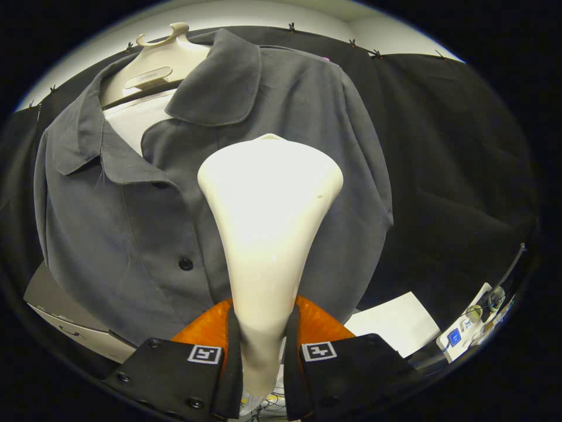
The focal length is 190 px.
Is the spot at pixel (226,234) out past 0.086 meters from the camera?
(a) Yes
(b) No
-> a
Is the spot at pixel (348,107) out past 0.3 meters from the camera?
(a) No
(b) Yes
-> a
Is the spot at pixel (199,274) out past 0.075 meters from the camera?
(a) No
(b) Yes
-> b
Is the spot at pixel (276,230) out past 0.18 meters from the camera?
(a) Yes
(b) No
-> b
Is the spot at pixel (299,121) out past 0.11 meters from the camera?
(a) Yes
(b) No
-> a
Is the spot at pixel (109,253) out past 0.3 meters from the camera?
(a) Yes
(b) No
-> b
